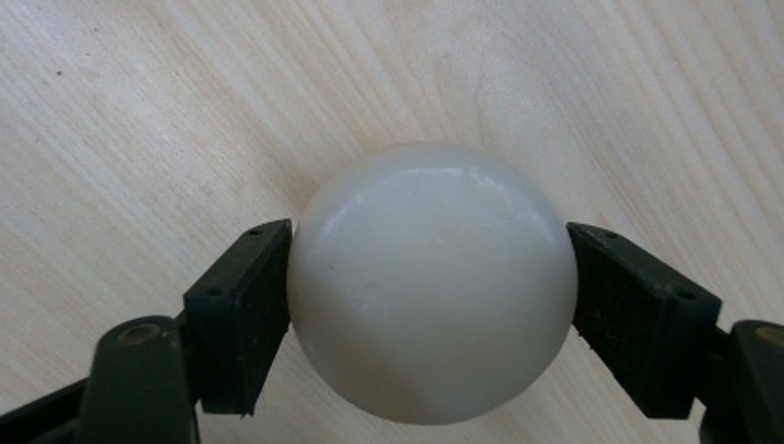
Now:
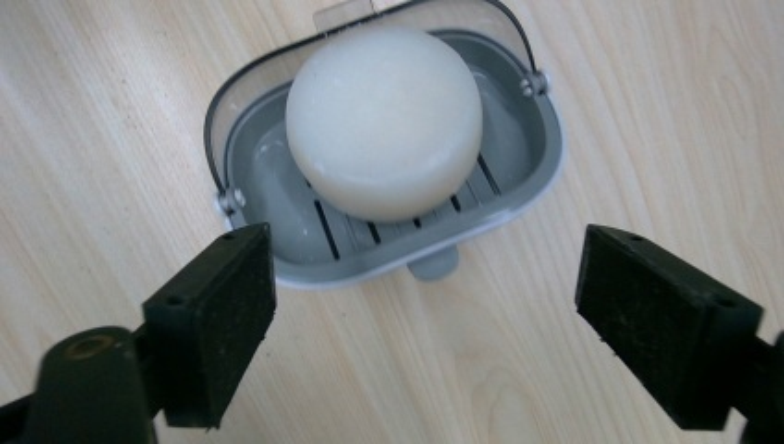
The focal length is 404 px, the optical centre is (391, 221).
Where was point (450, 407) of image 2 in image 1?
[401, 107]
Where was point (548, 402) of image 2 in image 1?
[567, 65]
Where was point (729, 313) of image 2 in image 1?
on the gripper
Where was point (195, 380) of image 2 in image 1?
on the gripper
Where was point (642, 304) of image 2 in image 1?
on the gripper
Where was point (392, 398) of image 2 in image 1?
[298, 109]
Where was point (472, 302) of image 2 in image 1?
out of view
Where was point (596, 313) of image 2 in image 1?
on the gripper
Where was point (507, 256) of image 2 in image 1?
out of view
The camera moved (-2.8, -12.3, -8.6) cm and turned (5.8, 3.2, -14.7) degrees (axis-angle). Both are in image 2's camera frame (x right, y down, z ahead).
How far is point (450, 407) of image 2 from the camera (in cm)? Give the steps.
Same point in image 1: (401, 107)
Lens distortion: small
Corrected for the turn = (401, 107) rotated by (-5.8, -3.2, 14.7) degrees = (401, 153)
Parallax in y = 153 - 407 = -254 px
Pixels from centre = 153 - 221 = -68 px
Depth = (focal length × move down - pixels from centre × move ahead) / parallax = (404 × (-12.3) - (-68) × (-8.6)) / (-254) = (-4969.2 - 584.8) / (-254) = -5554 / (-254) = 21.9 cm
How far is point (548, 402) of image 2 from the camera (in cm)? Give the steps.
Same point in image 1: (567, 65)
Lens distortion: small
Corrected for the turn = (567, 65) rotated by (-5.8, -3.2, 14.7) degrees = (563, 157)
Parallax in y = 157 - 402 = -245 px
Pixels from centre = 157 - 221 = -64 px
Depth = (focal length × move down - pixels from centre × move ahead) / parallax = (404 × (-12.3) - (-64) × (-8.6)) / (-245) = (-4969.2 - 550.4) / (-245) = -5519.6 / (-245) = 22.5 cm
